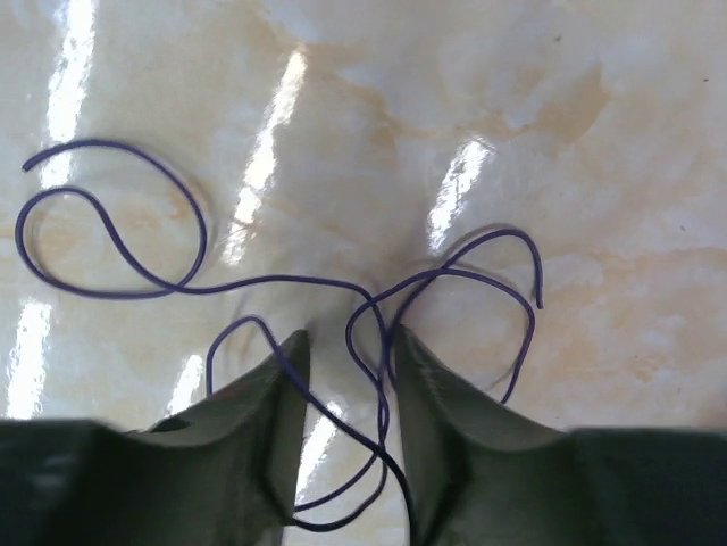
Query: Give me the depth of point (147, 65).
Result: Close to 4.6 inches.
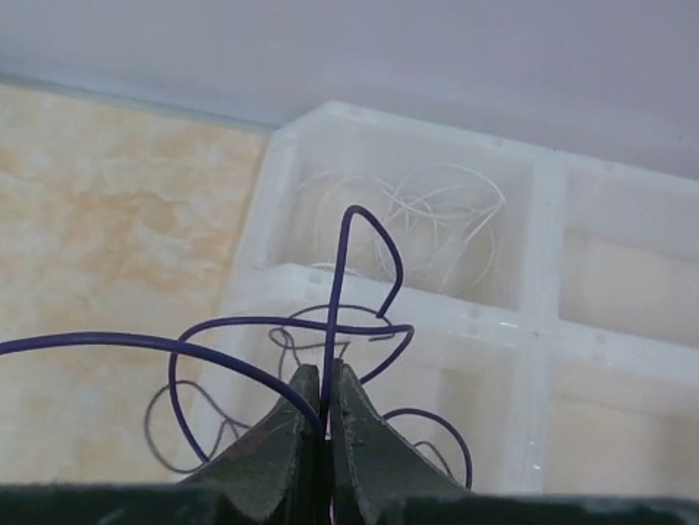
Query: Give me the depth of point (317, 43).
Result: Close to 14.3 inches.
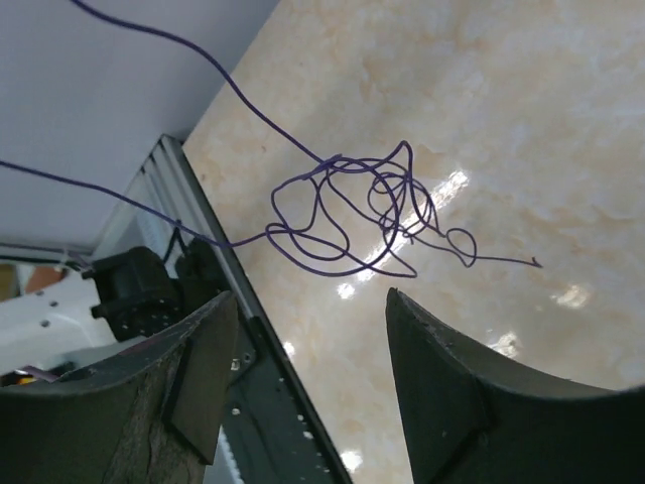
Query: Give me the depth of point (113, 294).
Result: Close to 15.0 inches.
